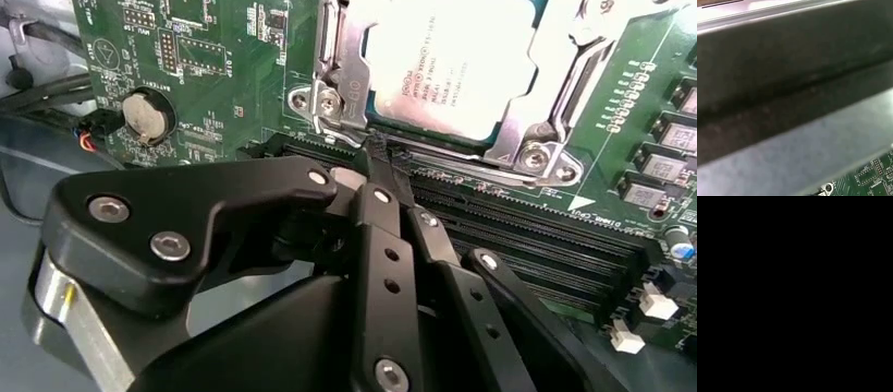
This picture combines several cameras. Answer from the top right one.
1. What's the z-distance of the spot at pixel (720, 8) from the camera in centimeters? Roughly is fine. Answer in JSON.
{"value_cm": 21}
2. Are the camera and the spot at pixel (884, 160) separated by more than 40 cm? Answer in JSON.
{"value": false}
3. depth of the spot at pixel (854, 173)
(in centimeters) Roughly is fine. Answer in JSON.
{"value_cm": 18}
